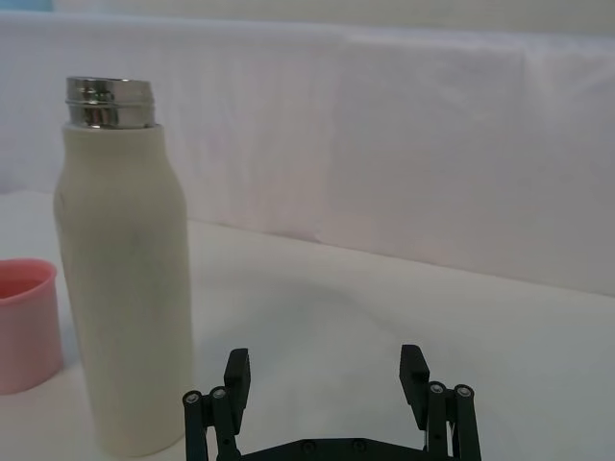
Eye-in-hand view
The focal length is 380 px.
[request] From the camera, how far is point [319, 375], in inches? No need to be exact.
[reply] ~13 inches
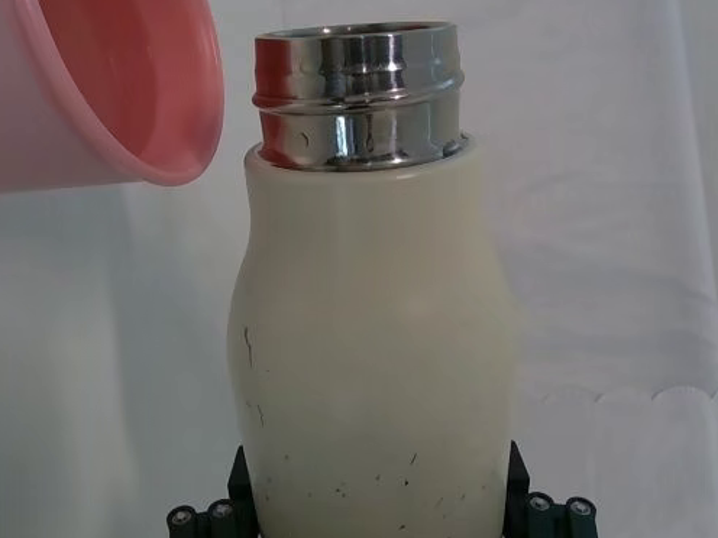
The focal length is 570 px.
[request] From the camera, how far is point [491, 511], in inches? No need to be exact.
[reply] ~5 inches
